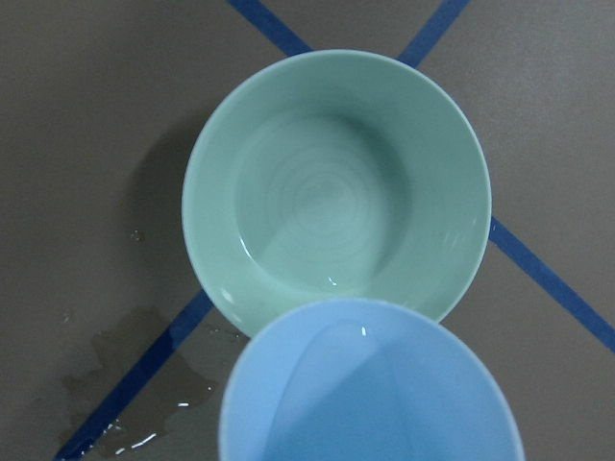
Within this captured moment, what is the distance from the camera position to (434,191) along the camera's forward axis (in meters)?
0.20

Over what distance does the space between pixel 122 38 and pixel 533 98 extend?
0.20m

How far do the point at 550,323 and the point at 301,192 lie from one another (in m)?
0.15

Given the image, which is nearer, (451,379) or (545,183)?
(451,379)

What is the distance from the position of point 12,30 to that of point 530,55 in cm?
24.0

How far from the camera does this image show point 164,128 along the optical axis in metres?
0.20

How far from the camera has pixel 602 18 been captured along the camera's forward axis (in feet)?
0.72

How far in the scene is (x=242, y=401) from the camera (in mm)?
128

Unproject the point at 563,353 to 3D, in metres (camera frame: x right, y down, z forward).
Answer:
(0.136, 0.066, 0.235)

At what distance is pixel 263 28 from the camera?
20.3 centimetres

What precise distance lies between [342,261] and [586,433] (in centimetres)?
16.9

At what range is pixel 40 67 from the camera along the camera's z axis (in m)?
0.19

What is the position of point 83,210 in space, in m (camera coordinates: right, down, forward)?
(-0.102, -0.008, 0.201)

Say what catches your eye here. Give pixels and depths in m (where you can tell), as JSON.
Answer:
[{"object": "small spilled puddle", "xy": [135, 413], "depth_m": 0.212}, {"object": "cup", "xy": [370, 384]}, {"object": "bowl", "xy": [337, 181], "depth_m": 0.208}]

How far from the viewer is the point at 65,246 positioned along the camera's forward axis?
0.20 meters

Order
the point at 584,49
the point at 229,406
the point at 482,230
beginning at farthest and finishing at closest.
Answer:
the point at 584,49
the point at 482,230
the point at 229,406

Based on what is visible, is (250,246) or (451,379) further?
(250,246)

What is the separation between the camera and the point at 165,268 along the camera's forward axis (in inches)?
8.17
